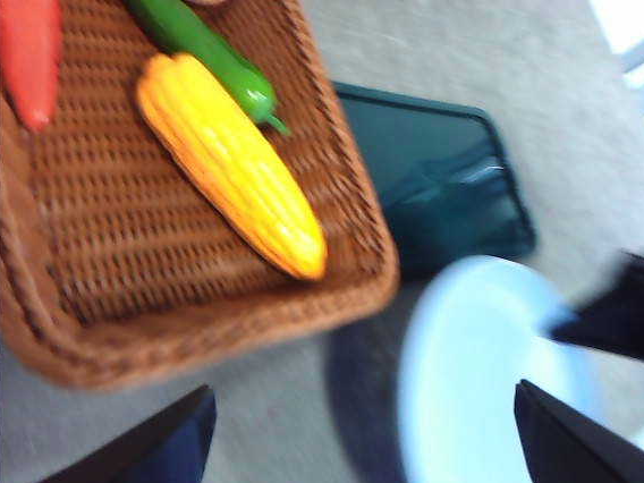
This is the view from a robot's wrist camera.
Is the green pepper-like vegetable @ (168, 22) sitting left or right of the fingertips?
left
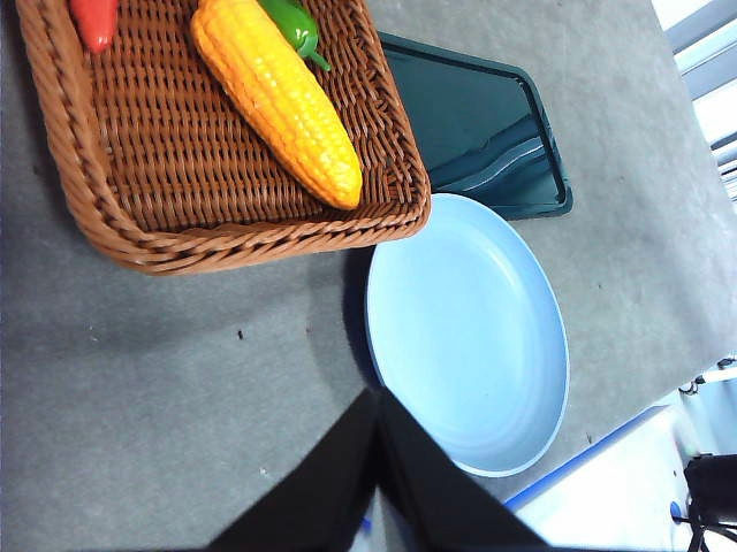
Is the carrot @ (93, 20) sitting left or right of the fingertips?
left
